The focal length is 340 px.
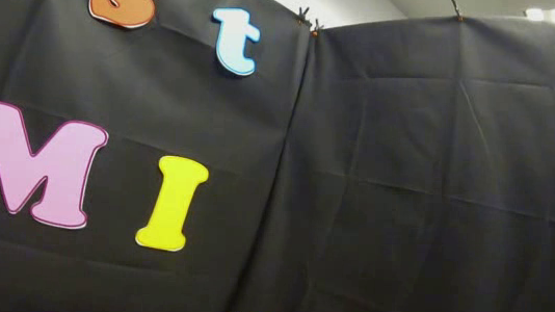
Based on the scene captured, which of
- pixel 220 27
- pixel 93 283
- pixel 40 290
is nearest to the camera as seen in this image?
pixel 40 290

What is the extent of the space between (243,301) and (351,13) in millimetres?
1874

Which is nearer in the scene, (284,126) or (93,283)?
(93,283)

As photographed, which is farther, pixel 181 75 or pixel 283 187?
pixel 283 187

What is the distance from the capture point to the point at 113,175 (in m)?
0.80

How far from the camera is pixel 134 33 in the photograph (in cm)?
87.4

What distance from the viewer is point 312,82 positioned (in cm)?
129.7

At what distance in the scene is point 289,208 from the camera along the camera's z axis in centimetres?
113.4

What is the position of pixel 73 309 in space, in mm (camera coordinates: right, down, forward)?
(-526, 494, 700)

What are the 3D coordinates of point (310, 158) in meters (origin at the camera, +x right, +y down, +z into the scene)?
(0.117, 0.009, 1.169)

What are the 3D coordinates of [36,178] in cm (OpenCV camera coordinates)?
(-58.2, 5.9, 65.9)

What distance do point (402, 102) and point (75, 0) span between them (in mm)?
1061

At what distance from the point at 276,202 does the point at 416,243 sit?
1.695 feet

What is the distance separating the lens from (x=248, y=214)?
1.11 meters

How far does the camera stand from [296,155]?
1.20 m

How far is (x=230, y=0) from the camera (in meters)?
1.15

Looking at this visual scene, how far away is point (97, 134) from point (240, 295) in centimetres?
75.3

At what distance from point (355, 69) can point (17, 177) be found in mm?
1179

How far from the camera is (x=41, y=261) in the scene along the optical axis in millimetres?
652

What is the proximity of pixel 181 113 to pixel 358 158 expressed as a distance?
0.58 metres

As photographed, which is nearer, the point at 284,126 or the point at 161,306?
the point at 161,306

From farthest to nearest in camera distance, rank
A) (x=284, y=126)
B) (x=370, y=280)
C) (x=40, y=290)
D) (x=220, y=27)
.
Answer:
(x=284, y=126) → (x=220, y=27) → (x=370, y=280) → (x=40, y=290)

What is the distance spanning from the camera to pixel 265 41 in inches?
48.55
